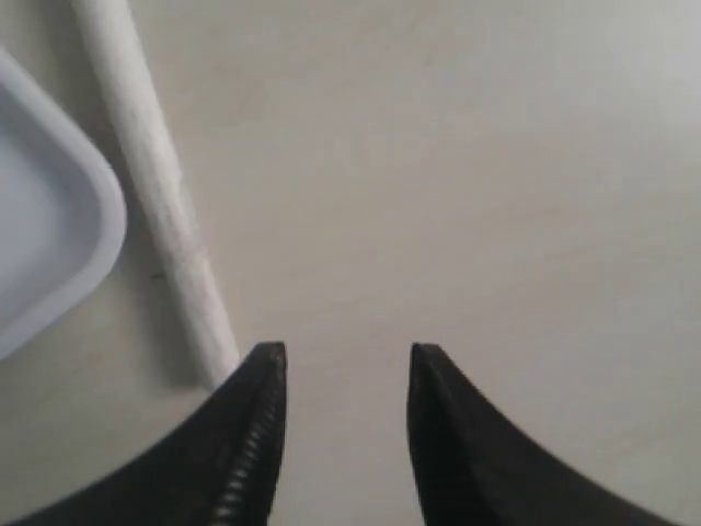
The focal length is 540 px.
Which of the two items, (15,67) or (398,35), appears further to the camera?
(398,35)

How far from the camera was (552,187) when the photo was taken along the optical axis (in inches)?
7.58

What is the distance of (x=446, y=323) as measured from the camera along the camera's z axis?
0.197 meters

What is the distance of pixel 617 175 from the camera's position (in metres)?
0.197

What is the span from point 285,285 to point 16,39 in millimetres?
103

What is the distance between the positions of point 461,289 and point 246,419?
0.120m

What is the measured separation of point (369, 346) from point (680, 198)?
0.425 ft

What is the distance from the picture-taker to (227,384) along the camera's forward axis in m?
0.094

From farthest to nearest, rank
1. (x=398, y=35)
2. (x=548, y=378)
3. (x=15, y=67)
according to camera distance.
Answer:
(x=548, y=378)
(x=398, y=35)
(x=15, y=67)

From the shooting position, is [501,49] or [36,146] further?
[501,49]

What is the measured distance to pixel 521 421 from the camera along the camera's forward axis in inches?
8.48

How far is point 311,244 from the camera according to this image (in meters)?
0.179

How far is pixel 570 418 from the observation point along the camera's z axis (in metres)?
0.220

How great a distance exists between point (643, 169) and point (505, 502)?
0.169 m

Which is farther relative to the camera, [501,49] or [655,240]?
[655,240]

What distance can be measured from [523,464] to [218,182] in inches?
4.88

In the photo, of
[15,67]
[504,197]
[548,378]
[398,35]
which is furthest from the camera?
[548,378]

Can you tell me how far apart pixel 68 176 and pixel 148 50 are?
4.3 centimetres

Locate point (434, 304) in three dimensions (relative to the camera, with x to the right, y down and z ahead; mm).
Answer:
(31, 24, 194)

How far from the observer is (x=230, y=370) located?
7.24 inches

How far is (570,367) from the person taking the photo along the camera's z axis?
0.213 meters

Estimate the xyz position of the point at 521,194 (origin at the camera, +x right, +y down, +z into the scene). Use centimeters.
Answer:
(6.1, -1.6, 19.1)

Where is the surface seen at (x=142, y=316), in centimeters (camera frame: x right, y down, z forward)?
(-6.6, 2.5, 17.3)
